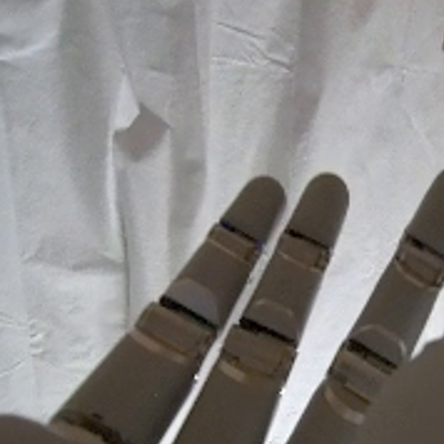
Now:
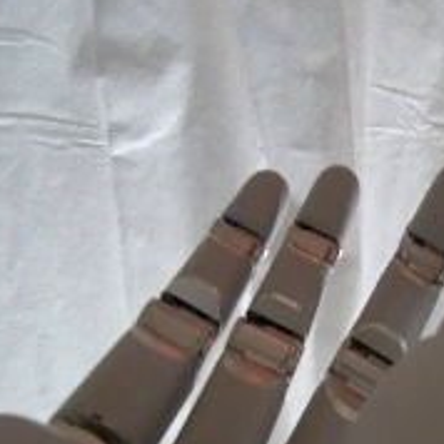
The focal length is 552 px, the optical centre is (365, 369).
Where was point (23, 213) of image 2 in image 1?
out of view
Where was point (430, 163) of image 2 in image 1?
[269, 92]
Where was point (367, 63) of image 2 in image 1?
[214, 6]
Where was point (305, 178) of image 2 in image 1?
[161, 95]
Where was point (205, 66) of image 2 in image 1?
out of view
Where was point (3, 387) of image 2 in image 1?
out of view
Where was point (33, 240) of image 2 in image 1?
out of view
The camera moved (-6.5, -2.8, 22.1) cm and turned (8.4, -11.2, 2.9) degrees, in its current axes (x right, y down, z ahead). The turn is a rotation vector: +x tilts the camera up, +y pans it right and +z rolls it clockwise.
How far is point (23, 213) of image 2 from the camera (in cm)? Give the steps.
Match in image 1: out of view, so can't triangulate
Estimated depth ≈ 40.8 cm
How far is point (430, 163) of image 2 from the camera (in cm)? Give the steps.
Match in image 1: (269, 92)
Lens distortion: small, but non-square pixels can throw off triangulation
Estimated depth ≈ 60.7 cm
